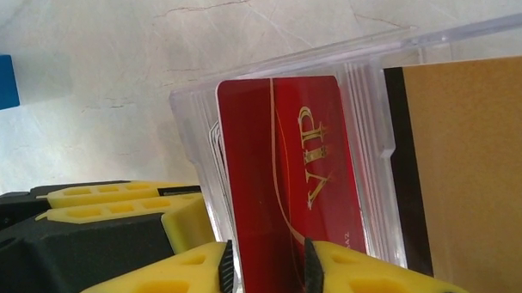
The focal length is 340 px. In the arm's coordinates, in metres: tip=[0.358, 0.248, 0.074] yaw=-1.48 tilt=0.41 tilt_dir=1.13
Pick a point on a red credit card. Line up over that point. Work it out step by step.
Red credit card: at (284, 173)
Going straight down, the gripper lands at: (267, 259)
Error right in the picture ≈ 0.001 m
Error up in the picture ≈ 0.021 m
Picture right, in the arm's axes = (cos(yaw), sin(yaw)) = (cos(-1.48), sin(-1.48)) = (0.091, -0.996)
Picture up, in the arm's axes = (-sin(yaw), cos(yaw)) = (0.996, 0.091)
Move = error right × picture right + error up × picture up = 0.001 × (0.091, -0.996) + 0.021 × (0.996, 0.091) = (0.021, 0.001) m
Goal = tip + move = (0.358, 0.248) + (0.021, 0.001) = (0.379, 0.249) m
Length of the move = √(0.021² + 0.001²) = 0.021 m
Already lined up (within 0.02 m)? 0.021 ≥ 0.02, so no
